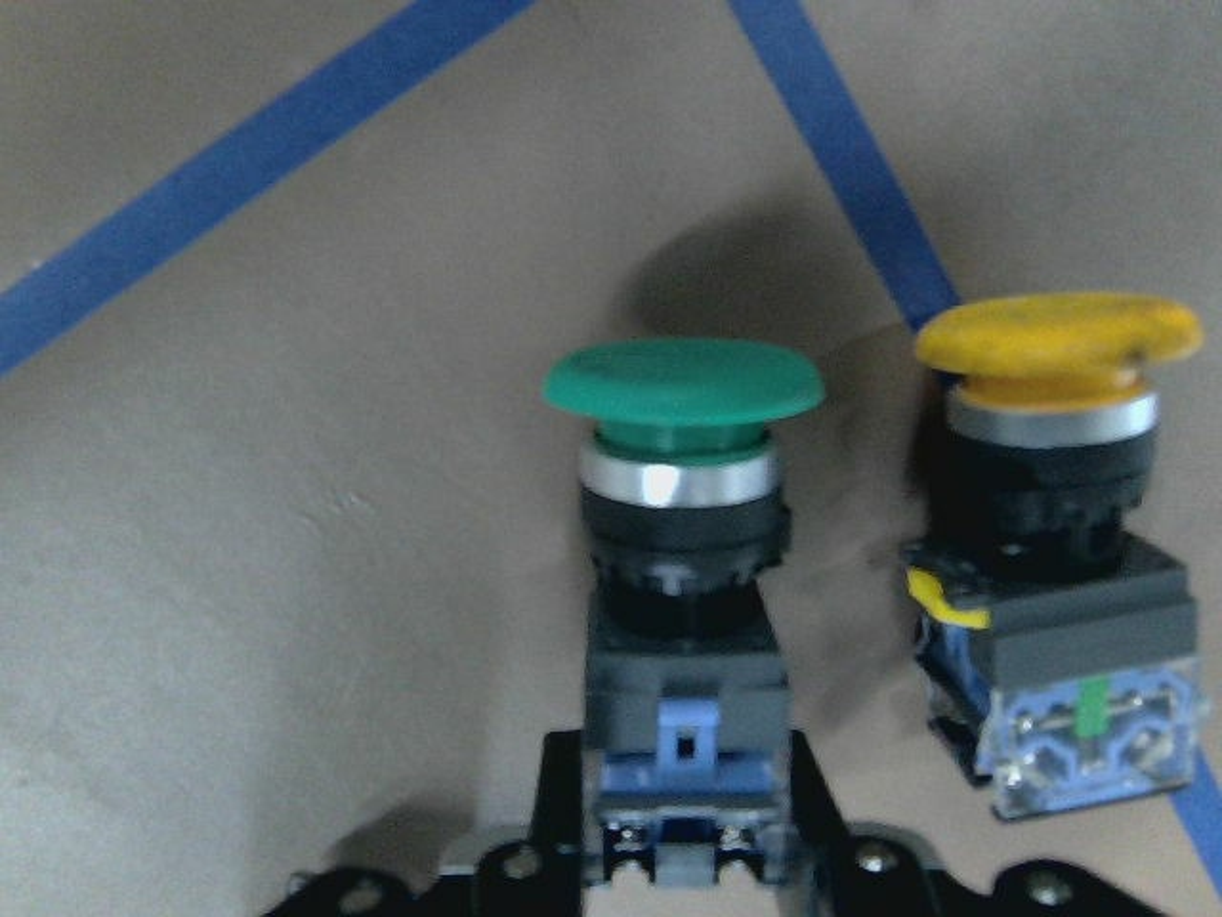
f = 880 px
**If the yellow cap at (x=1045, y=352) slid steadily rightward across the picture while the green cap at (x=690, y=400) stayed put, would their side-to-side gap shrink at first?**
no

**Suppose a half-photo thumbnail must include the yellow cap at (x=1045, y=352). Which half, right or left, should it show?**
right

